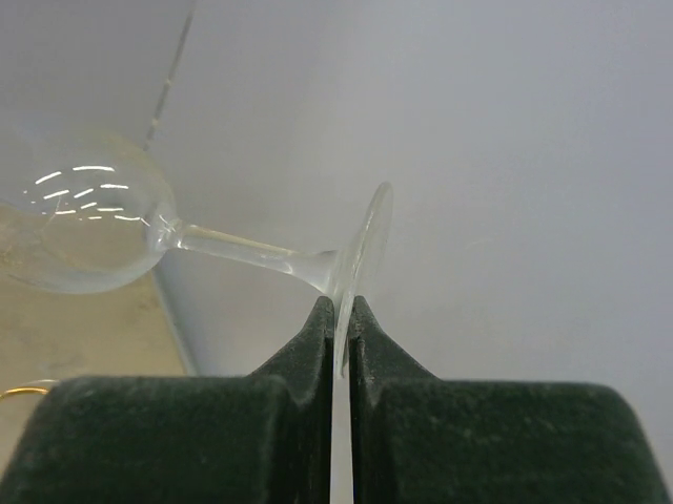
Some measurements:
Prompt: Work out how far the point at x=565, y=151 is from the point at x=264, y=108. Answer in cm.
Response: about 30 centimeters

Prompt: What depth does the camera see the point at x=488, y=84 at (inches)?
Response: about 11 inches

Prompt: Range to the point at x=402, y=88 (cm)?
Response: about 31 centimeters

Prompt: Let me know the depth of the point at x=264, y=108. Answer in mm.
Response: about 436 millimeters

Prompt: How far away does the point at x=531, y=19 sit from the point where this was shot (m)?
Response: about 0.25 meters

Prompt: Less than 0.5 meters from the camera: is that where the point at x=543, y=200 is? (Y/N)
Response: Y

